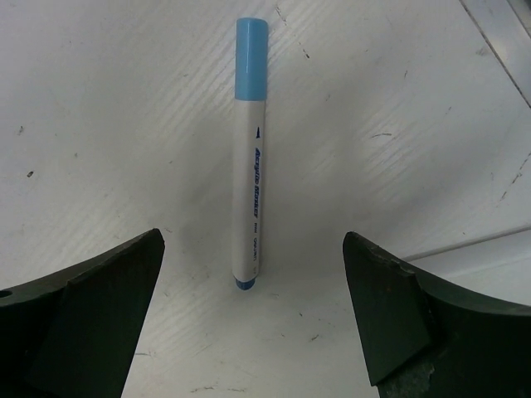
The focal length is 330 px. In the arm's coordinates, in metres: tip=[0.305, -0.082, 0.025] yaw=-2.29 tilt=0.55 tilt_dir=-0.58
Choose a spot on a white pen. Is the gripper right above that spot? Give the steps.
White pen: pixel (251, 29)
Going straight down, the gripper lands at: (254, 229)
Error right in the picture ~ -0.001 m
Error up in the picture ~ 0.088 m
Picture right, in the arm's axes = (cos(yaw), sin(yaw)) = (cos(-2.29), sin(-2.29)) = (-0.659, -0.752)
Picture up, in the arm's axes = (-sin(yaw), cos(yaw)) = (0.752, -0.659)
Move = error right * picture right + error up * picture up = -0.001 * (-0.659, -0.752) + 0.088 * (0.752, -0.659) = (0.067, -0.057) m
Target = tip + move = (0.305, -0.082) + (0.067, -0.057) = (0.372, -0.139) m
Distance to move = sqrt(0.067**2 + (-0.057)**2) = 0.088 m
Lined up (within 0.02 m)? 0.088 >= 0.02, so no
